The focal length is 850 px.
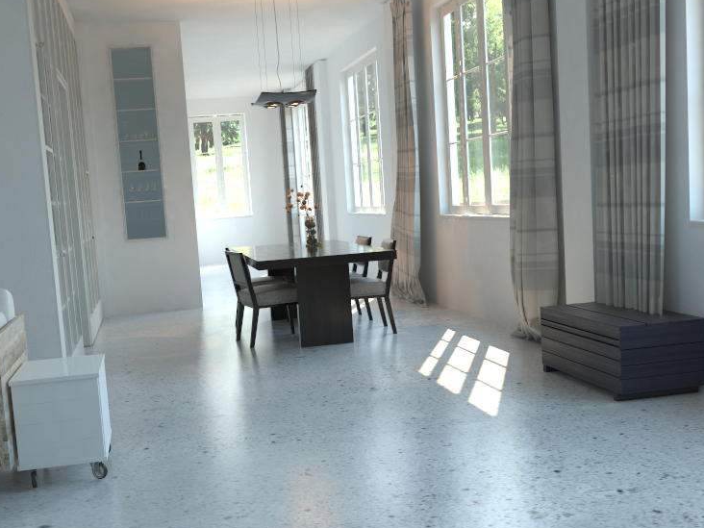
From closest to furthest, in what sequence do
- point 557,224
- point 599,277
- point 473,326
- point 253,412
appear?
point 253,412
point 599,277
point 557,224
point 473,326

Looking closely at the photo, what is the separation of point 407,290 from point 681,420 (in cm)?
511

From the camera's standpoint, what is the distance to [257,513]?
10.6 feet

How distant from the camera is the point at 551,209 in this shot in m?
6.05

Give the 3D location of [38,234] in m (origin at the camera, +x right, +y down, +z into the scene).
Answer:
(-1.86, -0.18, 4.98)

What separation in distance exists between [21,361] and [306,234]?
4.14 m

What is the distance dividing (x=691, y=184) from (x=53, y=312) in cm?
369

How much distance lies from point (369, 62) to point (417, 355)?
579 cm

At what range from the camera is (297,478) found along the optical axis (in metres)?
3.60

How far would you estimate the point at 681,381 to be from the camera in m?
4.62

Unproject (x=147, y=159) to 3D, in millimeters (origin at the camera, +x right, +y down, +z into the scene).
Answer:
(-2304, -1182, 9529)

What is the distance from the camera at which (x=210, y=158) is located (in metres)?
16.9

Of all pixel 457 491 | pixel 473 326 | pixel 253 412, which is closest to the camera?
pixel 457 491

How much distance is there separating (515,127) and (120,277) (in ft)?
16.9

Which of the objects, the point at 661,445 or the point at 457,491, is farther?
the point at 661,445

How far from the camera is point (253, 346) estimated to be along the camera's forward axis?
271 inches

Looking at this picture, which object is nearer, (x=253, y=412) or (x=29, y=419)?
(x=29, y=419)

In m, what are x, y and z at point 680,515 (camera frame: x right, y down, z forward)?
(1.14, 0.88, 3.02)

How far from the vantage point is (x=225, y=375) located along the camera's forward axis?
19.2ft

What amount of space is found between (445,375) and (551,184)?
1.59 meters

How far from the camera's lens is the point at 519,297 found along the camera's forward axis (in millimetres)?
6190

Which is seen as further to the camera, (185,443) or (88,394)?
(185,443)

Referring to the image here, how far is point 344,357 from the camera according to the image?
6.26m
